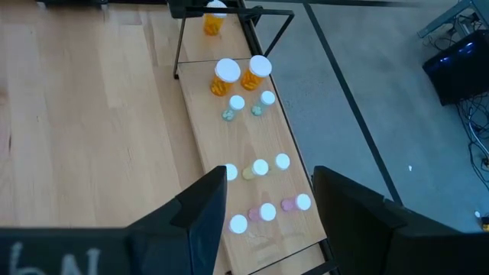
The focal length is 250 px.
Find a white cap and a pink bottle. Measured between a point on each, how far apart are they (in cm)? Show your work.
White cap: at (228, 71), depth ≈ 43.7 cm
Pink bottle: at (299, 202), depth ≈ 40.4 cm
Difference in the image plane ≈ 25.4 cm
Depth difference = 43.7 - 40.4 = 3.3 cm
Total distance = √(difference in the image plane² + depth difference²) = √(25.4² + 3.3²) = 25.6 cm
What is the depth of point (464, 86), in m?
2.257
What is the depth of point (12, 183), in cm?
36.9
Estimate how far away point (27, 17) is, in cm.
45.7
